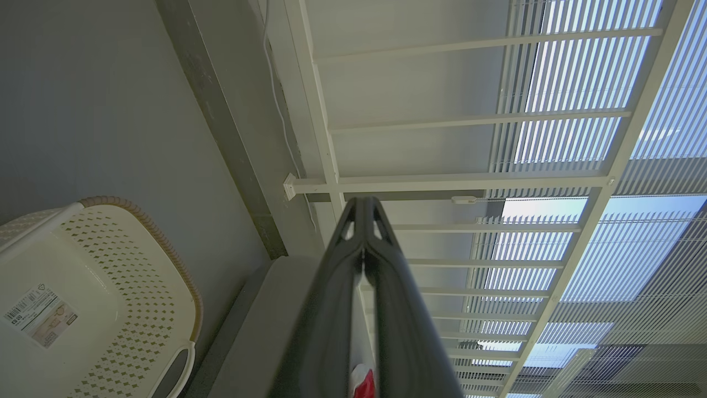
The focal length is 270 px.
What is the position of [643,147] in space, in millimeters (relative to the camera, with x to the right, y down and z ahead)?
(974, -144, 854)

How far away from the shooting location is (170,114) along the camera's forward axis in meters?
0.535

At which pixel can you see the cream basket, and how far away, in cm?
(138, 310), 43.3 cm

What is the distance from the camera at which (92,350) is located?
0.382 meters

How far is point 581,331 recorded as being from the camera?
4.483 ft

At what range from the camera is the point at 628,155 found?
0.698 m

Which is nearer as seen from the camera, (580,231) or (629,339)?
(580,231)

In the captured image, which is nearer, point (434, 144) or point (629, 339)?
point (434, 144)

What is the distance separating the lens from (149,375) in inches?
14.57

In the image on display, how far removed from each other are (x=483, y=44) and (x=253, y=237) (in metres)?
0.784

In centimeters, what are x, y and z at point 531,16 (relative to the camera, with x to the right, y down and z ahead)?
(46.3, -45.2, 67.7)

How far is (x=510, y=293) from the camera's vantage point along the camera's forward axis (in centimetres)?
114.6

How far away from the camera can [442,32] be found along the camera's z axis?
78.9 centimetres

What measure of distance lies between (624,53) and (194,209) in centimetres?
115.3

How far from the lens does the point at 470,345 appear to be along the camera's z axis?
1511mm

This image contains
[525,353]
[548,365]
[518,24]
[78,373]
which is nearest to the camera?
[78,373]

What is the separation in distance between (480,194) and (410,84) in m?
0.451

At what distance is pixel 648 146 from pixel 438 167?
0.685m
